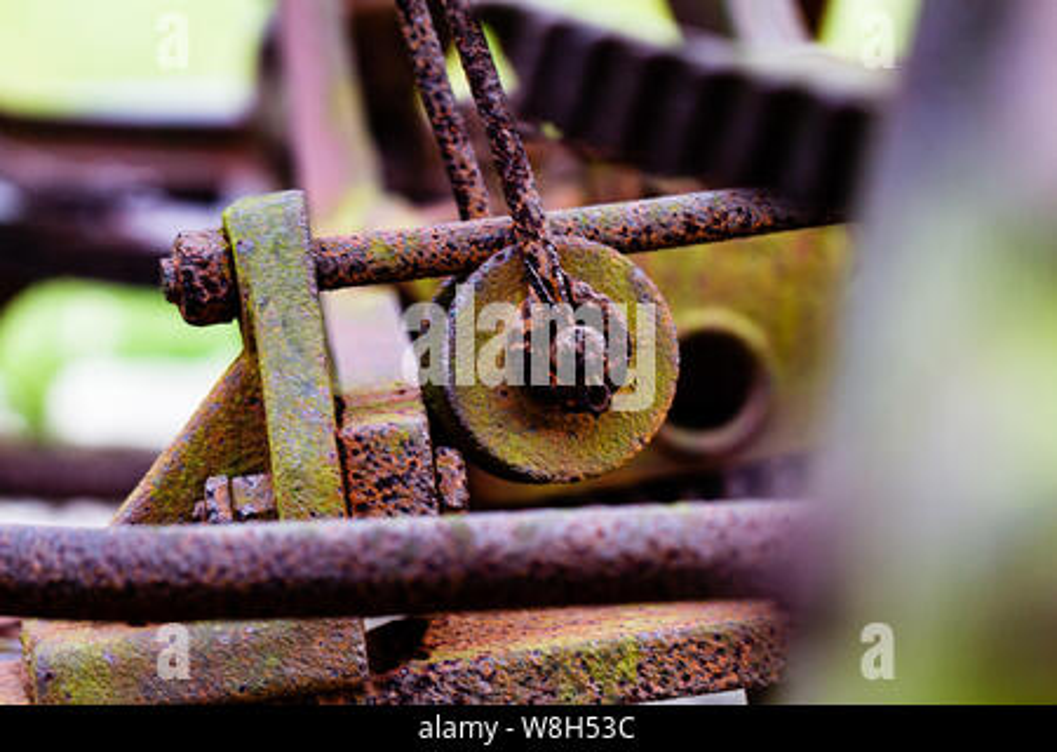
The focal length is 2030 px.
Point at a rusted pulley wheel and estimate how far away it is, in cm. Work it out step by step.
Pixel: (541, 421)
Edges: (445, 424), (670, 320)
Apparent span = sqrt((670 - 445)^2 + (424 - 320)^2) = 248 px
Real span ≈ 7.1 cm
Depth = focal length * real span / apparent span = 2030 * 7.1 / 248 = 58.1 cm
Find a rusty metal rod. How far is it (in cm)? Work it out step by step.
Pixel: (487, 238)
Edges: (163, 280), (839, 215)
Apparent span = sqrt((839 - 163)^2 + (280 - 215)^2) = 679 px
Real span ≈ 19.7 cm
Depth = focal length * real span / apparent span = 2030 * 19.7 / 679 = 58.9 cm
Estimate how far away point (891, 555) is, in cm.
39.0
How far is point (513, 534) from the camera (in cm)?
46.4
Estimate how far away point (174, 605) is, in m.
0.471
